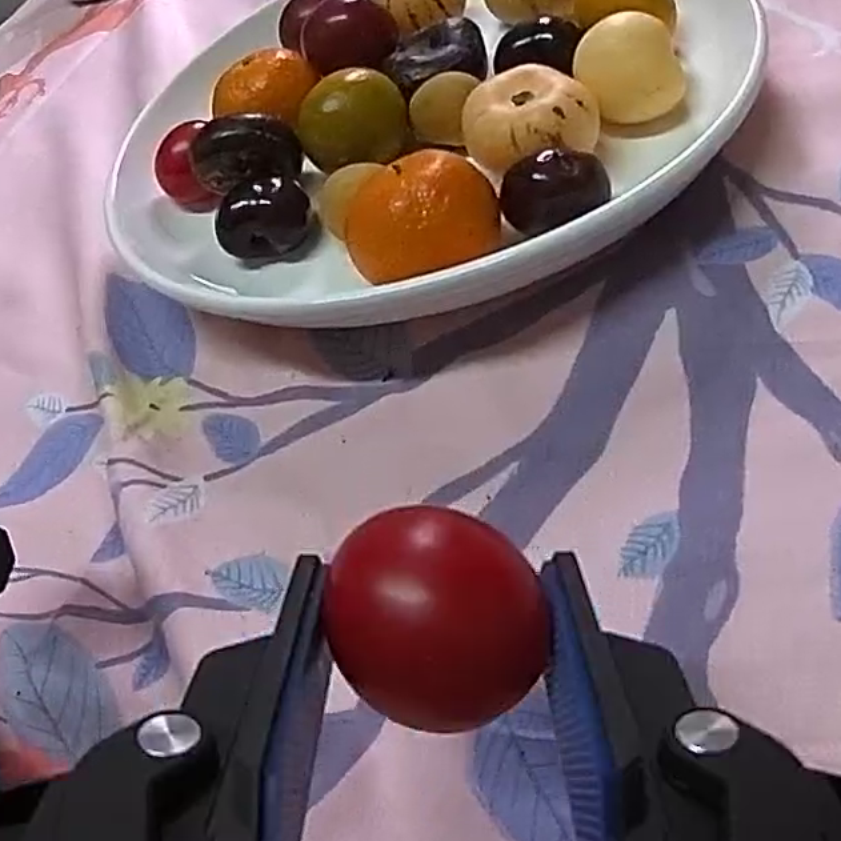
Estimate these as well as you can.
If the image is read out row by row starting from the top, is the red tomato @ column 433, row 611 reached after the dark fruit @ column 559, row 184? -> yes
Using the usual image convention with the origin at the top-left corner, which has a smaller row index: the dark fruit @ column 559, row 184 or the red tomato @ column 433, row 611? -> the dark fruit
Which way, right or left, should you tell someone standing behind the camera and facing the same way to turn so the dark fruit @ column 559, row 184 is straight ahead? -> right
